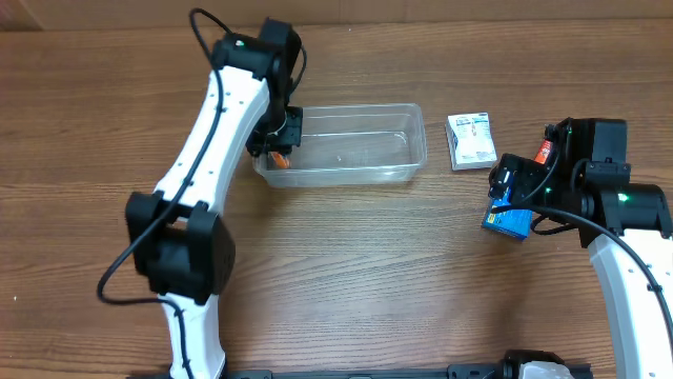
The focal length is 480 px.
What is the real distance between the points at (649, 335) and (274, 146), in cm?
51.6
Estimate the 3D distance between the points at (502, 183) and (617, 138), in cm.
17.2
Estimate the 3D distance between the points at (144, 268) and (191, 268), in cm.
6.1
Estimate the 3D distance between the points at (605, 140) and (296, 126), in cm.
41.3
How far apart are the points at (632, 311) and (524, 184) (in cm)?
25.2
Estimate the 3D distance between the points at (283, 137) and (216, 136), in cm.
22.3
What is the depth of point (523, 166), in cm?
65.7
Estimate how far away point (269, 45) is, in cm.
56.2
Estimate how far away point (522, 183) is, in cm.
65.9
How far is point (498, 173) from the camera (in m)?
0.68
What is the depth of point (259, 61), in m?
0.55
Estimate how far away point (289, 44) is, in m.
0.66
